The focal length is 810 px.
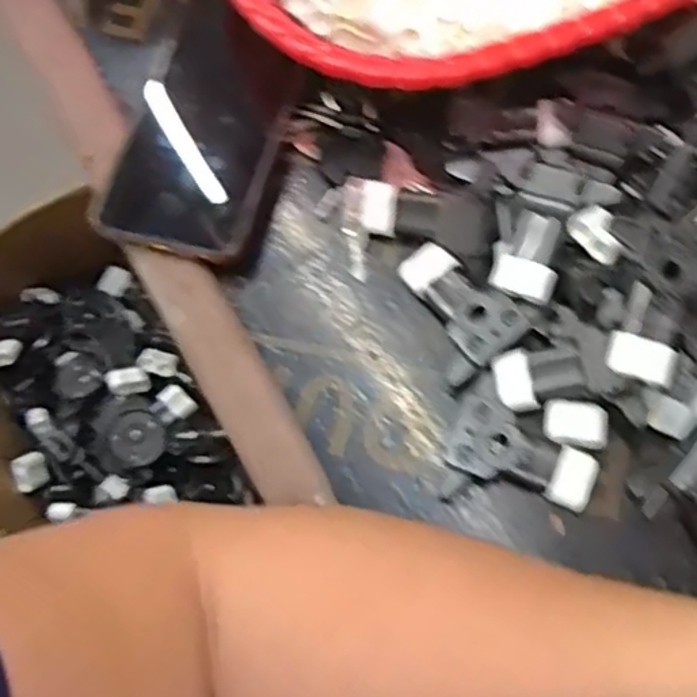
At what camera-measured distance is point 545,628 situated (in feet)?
0.97

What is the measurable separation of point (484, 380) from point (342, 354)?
74 millimetres

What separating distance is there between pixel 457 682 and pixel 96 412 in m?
0.44

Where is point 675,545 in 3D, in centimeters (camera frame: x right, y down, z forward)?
(15.0, 9.0, 35.2)

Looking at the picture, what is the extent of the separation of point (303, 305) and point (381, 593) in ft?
0.51

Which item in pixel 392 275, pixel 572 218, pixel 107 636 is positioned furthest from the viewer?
pixel 392 275

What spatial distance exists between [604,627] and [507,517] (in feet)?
0.30

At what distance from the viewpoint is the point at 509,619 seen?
0.986 ft

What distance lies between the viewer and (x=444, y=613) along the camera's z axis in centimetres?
30.4

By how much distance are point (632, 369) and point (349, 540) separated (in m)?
0.13

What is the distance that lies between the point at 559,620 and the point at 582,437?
0.296 feet

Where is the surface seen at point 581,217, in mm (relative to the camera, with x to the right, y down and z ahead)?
(112, -62, 369)

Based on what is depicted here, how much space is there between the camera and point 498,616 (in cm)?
30.1

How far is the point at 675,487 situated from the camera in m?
0.31

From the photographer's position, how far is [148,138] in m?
0.42

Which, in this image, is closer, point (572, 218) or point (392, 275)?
point (572, 218)

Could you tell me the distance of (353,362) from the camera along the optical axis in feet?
1.32

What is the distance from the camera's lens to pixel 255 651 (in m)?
0.31

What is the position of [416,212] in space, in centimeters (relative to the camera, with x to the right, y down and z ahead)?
(3.7, -6.7, 40.0)

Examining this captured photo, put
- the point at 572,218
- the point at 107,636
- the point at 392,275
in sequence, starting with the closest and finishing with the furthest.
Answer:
the point at 107,636 < the point at 572,218 < the point at 392,275

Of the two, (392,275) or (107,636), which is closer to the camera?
(107,636)

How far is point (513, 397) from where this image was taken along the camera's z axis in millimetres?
365
